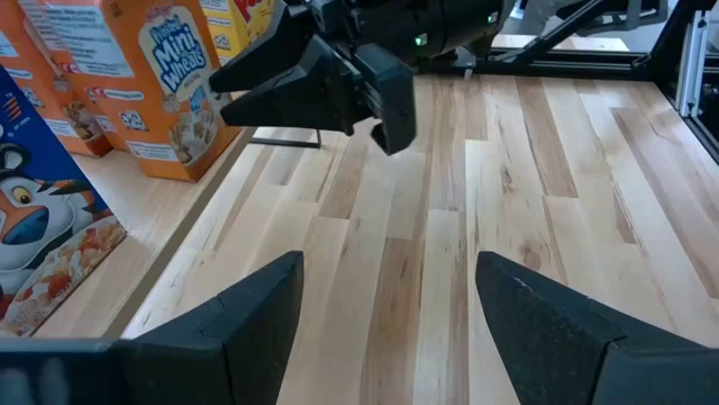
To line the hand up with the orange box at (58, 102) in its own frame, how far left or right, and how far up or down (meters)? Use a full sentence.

In the gripper's own frame, pointing the fingers straight at the orange box at (58, 102) calls for a shift of 0.218 meters left and 0.037 meters up.

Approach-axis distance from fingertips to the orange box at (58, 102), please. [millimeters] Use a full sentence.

The approach depth from the fingertips to the orange box at (58, 102) is about 159 millimeters.

